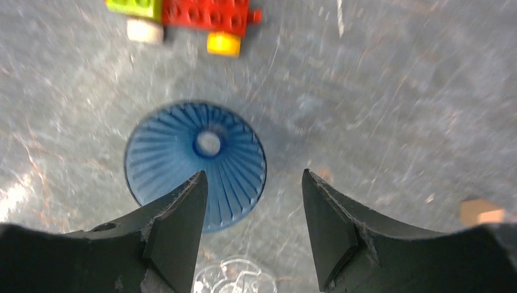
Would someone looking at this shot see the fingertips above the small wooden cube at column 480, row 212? Yes
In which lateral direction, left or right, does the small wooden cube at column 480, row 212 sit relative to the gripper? Right
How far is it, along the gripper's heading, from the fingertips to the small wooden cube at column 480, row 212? Approx. 3.8 centimeters
